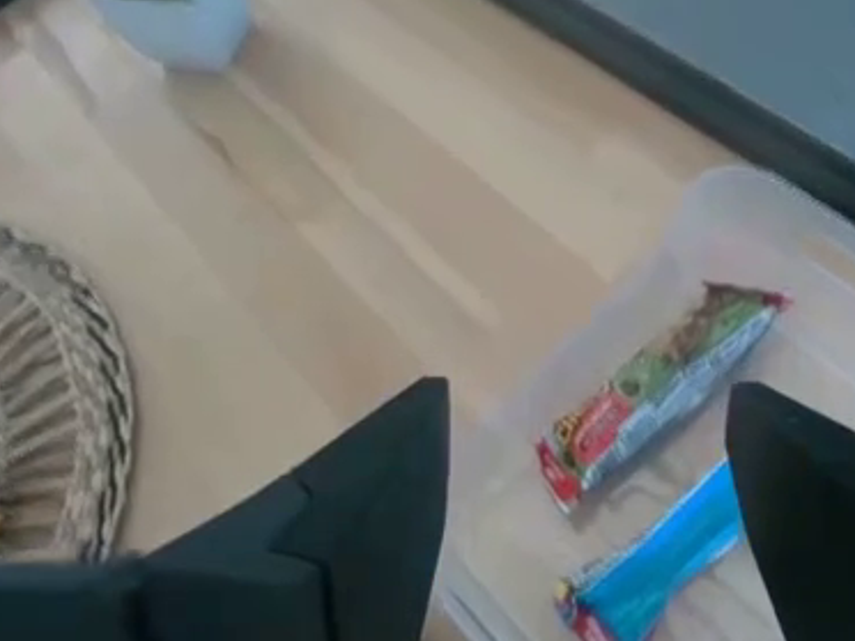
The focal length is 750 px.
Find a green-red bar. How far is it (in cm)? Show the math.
Pixel: (667, 394)
Edge pixels: (550, 486), (762, 289)
Span in the image = √((762 - 550)² + (486 - 289)²) = 289 px
Actual span ≈ 12.6 cm
Depth = focal length × actual span / span in the image = 750 × 12.6 / 289 = 32.7 cm
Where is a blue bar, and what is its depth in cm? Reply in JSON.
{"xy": [656, 564], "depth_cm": 29.5}
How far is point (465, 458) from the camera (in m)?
0.341
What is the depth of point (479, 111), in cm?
44.1
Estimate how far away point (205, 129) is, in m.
0.468
